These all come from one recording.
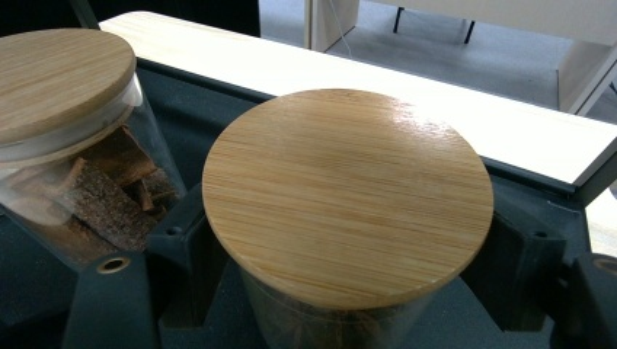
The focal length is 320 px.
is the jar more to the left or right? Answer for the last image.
left
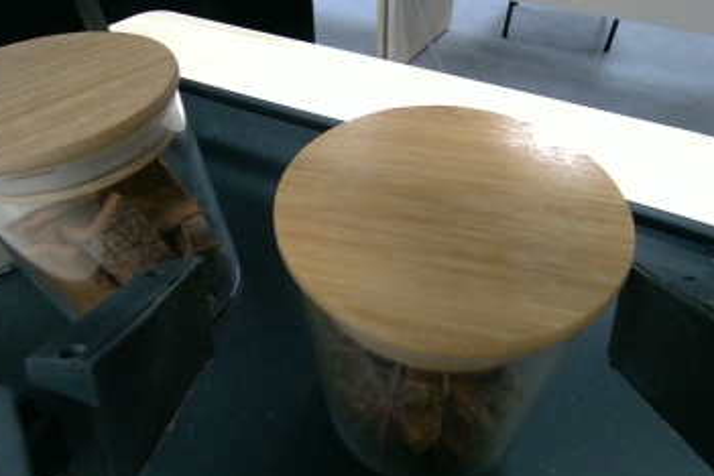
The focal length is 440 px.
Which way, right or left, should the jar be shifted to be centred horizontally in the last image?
right
